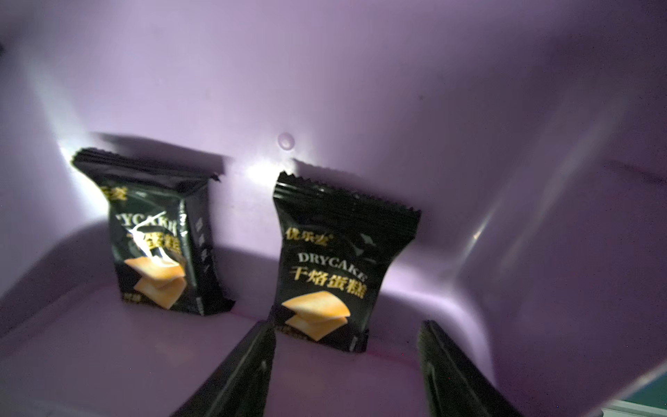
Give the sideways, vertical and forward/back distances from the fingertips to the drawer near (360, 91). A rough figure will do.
Right: 0 cm, up: 8 cm and forward: 4 cm.
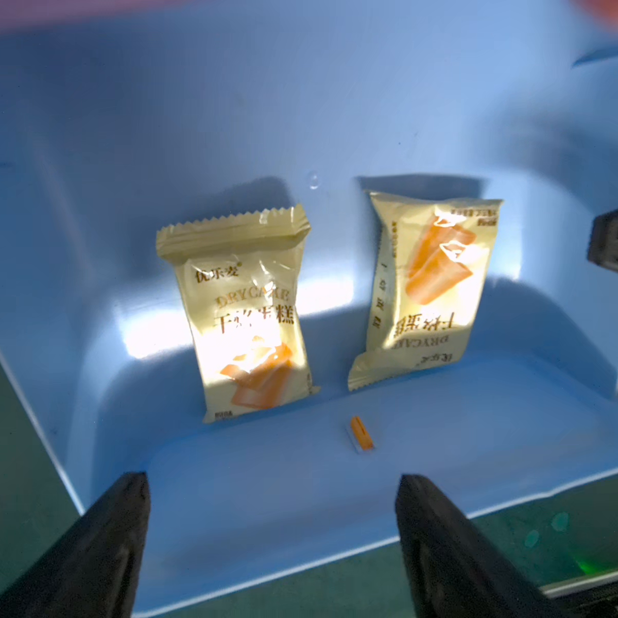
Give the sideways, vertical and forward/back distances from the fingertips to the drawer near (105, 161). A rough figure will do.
Left: 7 cm, up: 7 cm and forward: 9 cm.
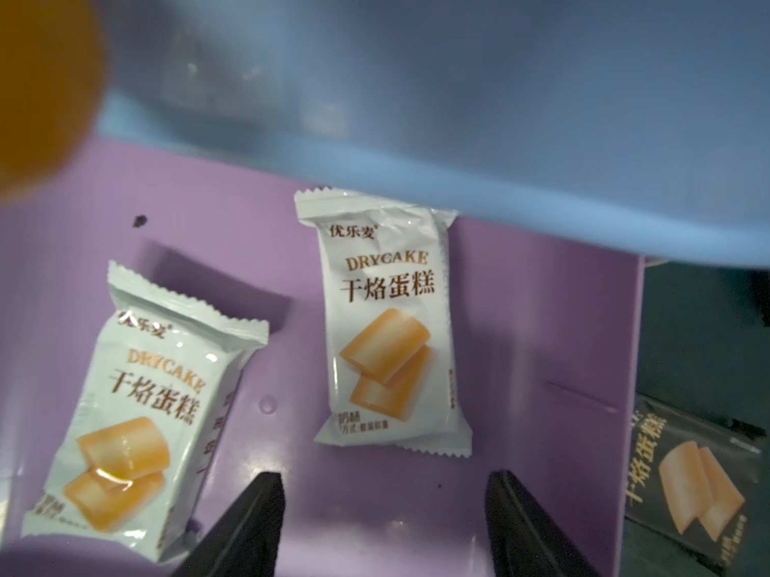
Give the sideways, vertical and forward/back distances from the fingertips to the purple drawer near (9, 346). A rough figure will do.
Left: 13 cm, up: 2 cm and forward: 4 cm.
